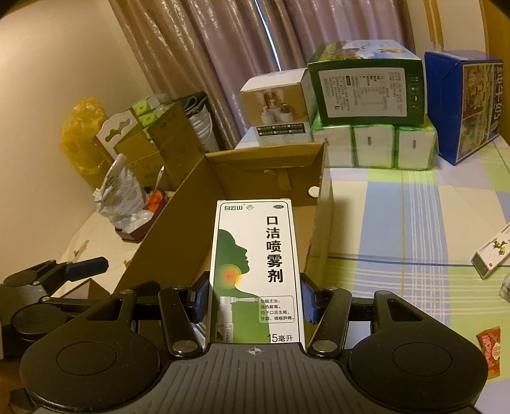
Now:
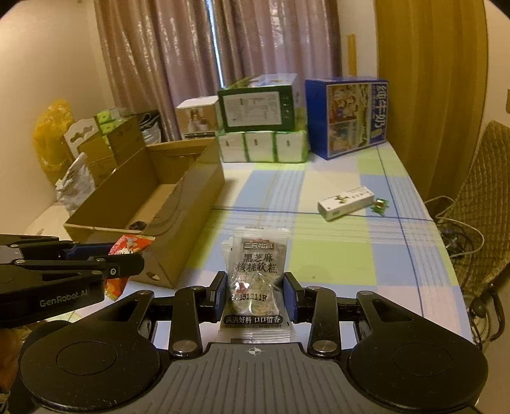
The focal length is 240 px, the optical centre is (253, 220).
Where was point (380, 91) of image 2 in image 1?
[499, 74]
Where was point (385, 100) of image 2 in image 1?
[502, 85]
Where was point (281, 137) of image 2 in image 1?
[405, 135]
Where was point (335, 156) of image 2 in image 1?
[461, 160]
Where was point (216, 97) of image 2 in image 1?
[299, 73]
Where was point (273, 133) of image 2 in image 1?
[395, 129]
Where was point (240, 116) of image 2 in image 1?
[347, 102]
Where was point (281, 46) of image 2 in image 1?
[340, 9]
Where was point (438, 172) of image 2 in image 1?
out of view
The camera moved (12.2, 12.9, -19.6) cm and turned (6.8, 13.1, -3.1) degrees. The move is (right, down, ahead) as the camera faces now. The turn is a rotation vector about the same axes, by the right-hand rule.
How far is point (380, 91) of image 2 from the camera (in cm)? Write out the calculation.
Same point in image 1: (499, 74)
Lens distortion: too large to triangulate
Depth by eye ≈ 59.1 cm
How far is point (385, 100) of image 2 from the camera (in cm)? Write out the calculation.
Same point in image 1: (502, 85)
Lens distortion: too large to triangulate
Depth by eye ≈ 61.8 cm
